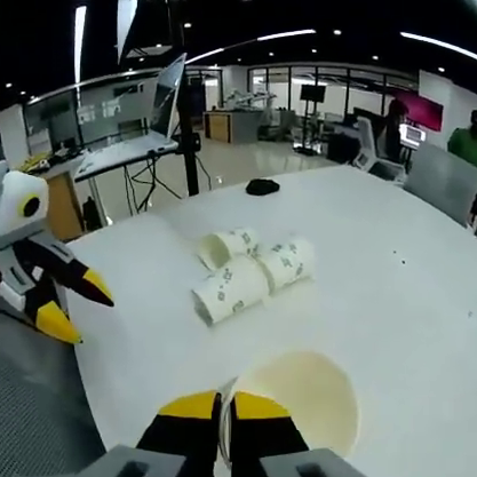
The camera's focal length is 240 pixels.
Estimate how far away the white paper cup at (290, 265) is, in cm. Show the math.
Actual size: about 5.7 cm
Endpoints: (280, 244), (296, 279)
Size in the image = sqrt((296 - 280)^2 + (279 - 244)^2) = 38 px
Depth = focal length * actual size / size in the image = 240 * 5.7 / 38 = 36.0 cm
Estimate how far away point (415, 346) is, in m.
0.264
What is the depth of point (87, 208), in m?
1.813
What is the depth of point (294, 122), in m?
4.285
